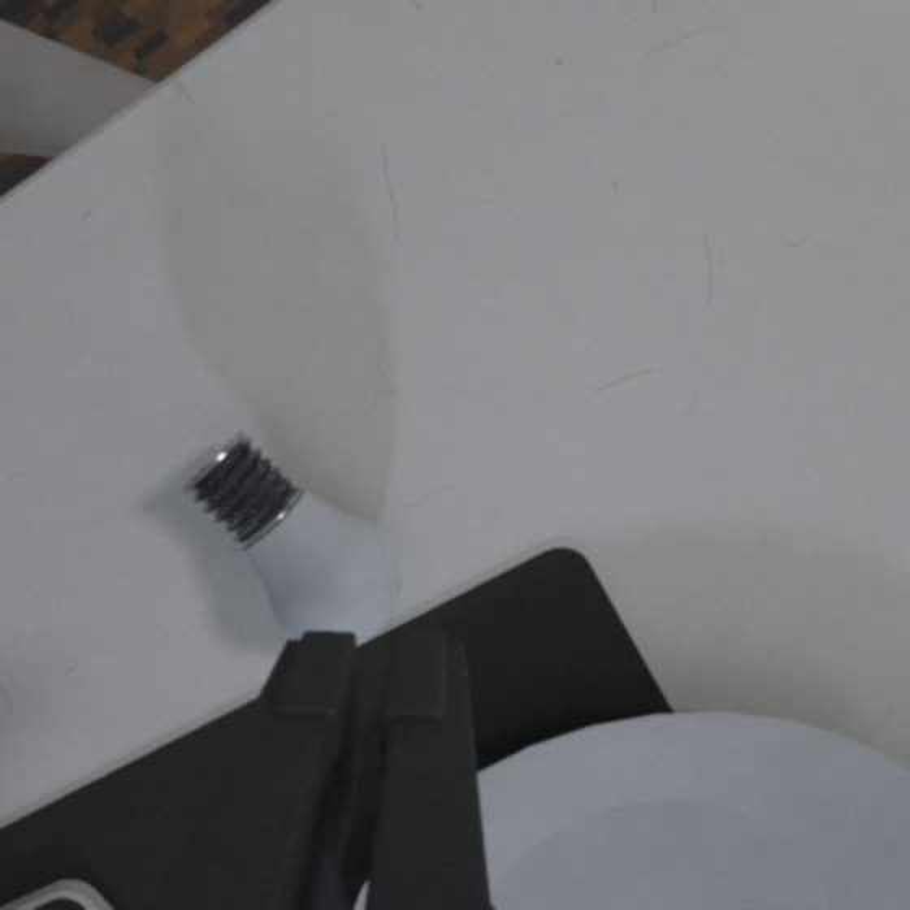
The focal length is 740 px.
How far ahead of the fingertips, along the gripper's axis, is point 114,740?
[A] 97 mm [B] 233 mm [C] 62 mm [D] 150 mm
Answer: [D] 150 mm
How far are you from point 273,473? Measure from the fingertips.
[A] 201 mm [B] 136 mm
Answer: [B] 136 mm
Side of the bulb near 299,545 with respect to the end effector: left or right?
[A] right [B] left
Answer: [B] left
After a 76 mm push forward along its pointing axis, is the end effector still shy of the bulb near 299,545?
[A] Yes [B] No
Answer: [A] Yes
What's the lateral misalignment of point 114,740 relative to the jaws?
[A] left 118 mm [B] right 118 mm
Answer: [A] left 118 mm
